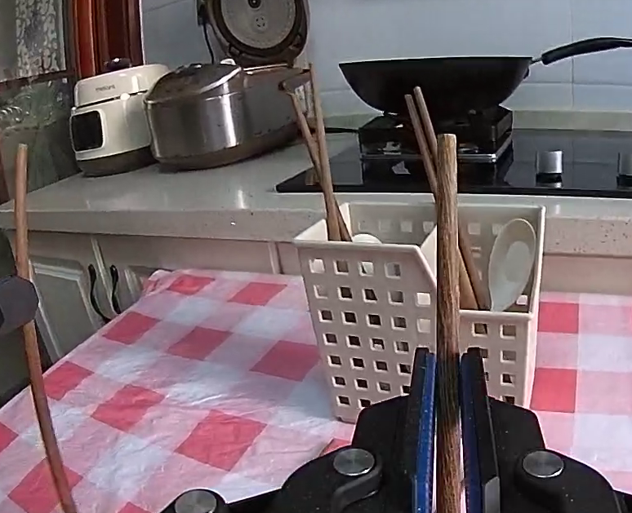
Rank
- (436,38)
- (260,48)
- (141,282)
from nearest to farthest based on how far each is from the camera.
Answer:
(141,282) < (436,38) < (260,48)

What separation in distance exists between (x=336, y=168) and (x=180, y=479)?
1.686 feet

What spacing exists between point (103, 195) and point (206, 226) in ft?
1.15

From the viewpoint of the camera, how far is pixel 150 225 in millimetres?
712

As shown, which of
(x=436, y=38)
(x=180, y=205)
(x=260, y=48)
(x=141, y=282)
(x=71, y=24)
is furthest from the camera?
(x=71, y=24)

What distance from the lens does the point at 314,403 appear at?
399 mm

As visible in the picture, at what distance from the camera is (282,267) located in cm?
65.3

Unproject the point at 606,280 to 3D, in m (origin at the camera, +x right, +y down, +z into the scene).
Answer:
(0.295, 0.027, 0.456)

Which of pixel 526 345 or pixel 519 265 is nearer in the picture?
pixel 526 345

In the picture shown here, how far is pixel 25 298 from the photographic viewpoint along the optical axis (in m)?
0.19

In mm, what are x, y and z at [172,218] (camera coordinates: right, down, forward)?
(-202, -50, 683)

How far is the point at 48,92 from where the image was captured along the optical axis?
1.41 meters

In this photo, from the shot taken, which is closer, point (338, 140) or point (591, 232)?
point (591, 232)

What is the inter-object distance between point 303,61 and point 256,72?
0.29m

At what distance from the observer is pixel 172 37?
1312mm

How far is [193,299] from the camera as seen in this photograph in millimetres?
623

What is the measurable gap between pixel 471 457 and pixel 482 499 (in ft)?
0.04

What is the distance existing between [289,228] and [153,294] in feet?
0.71

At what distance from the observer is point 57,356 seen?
110.5cm

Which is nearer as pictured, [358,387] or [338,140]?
[358,387]

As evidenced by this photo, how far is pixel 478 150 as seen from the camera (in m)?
0.69

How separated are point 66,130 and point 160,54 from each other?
0.41 metres

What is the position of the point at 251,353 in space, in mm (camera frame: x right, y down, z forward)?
(-65, 94, 486)
